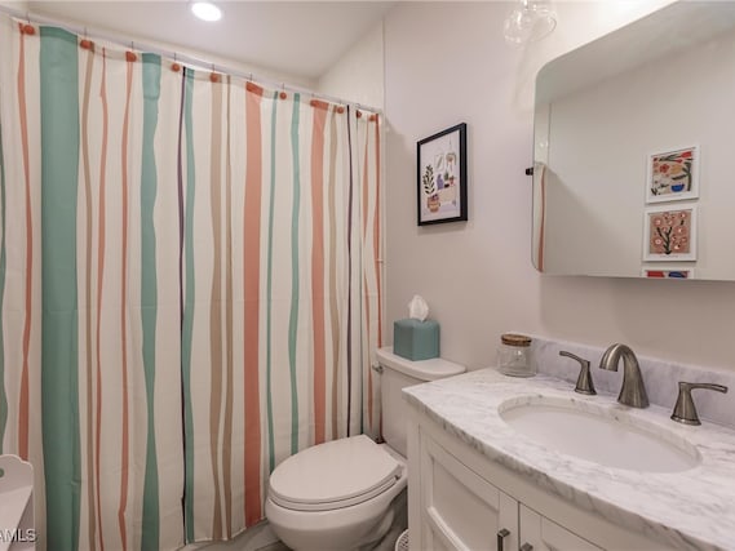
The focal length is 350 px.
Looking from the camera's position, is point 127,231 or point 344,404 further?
point 344,404

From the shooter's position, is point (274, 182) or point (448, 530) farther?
point (274, 182)

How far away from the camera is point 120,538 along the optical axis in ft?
3.94

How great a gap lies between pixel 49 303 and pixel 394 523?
141 cm

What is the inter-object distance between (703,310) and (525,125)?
70 centimetres

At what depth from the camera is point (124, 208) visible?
1.21 meters

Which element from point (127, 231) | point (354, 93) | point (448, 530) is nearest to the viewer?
point (448, 530)

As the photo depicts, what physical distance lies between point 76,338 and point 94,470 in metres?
0.45

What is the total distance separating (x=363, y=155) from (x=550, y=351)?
1197 mm

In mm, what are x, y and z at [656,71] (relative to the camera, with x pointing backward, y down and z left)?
(-865, -491, -695)

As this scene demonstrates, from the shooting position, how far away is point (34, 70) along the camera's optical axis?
107 centimetres

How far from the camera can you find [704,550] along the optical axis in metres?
0.44

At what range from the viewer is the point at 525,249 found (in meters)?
1.16

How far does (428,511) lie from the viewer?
90 centimetres

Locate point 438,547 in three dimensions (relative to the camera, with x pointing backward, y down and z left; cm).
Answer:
(-87, 67, -17)

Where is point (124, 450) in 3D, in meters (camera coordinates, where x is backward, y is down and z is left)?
(-1.21, 0.61, 0.84)

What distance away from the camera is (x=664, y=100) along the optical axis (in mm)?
853

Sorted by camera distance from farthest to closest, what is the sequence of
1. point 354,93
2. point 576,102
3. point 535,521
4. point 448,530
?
1. point 354,93
2. point 576,102
3. point 448,530
4. point 535,521

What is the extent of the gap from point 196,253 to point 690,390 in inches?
58.9

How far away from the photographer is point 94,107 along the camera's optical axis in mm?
1157

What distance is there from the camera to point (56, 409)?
1110 millimetres

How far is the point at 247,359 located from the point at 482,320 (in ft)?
3.09

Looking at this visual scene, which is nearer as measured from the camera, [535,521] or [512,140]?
[535,521]
